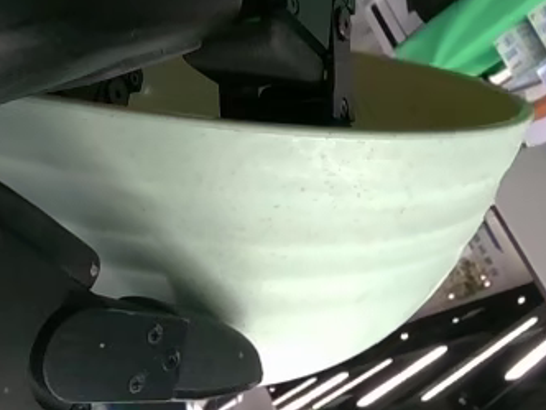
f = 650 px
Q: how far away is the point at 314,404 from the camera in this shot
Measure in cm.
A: Looks like 651.7 cm.
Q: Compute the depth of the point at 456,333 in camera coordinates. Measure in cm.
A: Approximately 632.0 cm.
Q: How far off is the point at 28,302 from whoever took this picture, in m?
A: 0.077 m from the camera.
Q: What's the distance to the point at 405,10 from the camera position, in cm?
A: Close to 83.5 cm.
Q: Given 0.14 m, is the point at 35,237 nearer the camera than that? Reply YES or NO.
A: YES
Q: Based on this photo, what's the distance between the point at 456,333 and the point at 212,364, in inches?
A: I'd say 259.2 in.
